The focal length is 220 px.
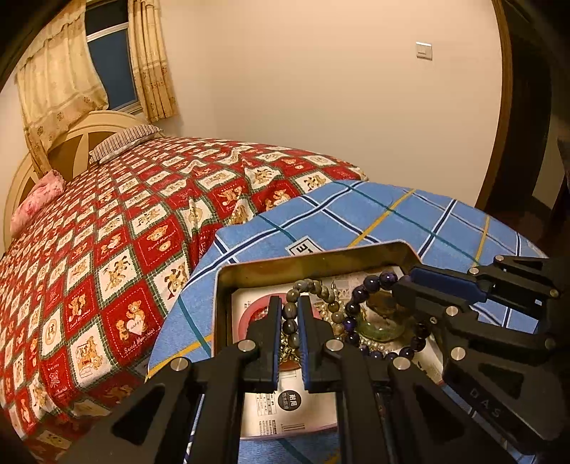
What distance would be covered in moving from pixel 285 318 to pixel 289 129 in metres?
1.642

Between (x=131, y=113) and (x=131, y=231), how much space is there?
185.4 centimetres

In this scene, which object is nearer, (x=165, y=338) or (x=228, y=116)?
(x=165, y=338)

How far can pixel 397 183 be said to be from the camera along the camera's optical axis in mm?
1187

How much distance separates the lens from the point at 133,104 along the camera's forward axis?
127.4cm

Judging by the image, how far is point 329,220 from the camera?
0.995 ft

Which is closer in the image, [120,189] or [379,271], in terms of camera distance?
[379,271]

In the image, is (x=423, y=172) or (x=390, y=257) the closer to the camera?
(x=390, y=257)

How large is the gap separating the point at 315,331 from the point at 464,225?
1.087 feet

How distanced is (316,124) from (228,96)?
3.203 ft

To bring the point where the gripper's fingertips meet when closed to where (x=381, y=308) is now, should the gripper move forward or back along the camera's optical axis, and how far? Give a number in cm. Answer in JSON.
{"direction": "forward", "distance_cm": 4.4}

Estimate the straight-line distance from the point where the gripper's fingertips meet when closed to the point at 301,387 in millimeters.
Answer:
85

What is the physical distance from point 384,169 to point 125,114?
6.816 feet

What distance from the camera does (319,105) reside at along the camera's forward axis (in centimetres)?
120.3

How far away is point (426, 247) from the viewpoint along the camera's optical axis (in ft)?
0.830

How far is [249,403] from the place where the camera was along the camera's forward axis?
142mm

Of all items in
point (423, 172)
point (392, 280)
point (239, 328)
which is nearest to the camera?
point (392, 280)

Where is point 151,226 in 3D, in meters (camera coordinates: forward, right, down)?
(0.339, -0.243, -0.035)

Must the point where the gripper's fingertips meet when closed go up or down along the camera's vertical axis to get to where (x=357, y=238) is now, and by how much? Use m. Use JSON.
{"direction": "up", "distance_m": 0.045}

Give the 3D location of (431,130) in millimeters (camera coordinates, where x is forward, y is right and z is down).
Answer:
(853, 761, -606)

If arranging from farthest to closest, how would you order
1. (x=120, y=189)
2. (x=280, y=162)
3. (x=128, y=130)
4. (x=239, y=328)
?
(x=128, y=130), (x=120, y=189), (x=280, y=162), (x=239, y=328)

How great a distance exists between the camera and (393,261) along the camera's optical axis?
231 millimetres

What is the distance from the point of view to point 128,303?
23.5cm

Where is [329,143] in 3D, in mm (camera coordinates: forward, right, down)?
(1341, 287, -685)

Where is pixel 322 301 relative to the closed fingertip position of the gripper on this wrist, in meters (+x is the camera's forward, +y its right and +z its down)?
(0.033, 0.027, 0.008)

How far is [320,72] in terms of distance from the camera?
1.040m

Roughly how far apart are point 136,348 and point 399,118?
1.363 metres
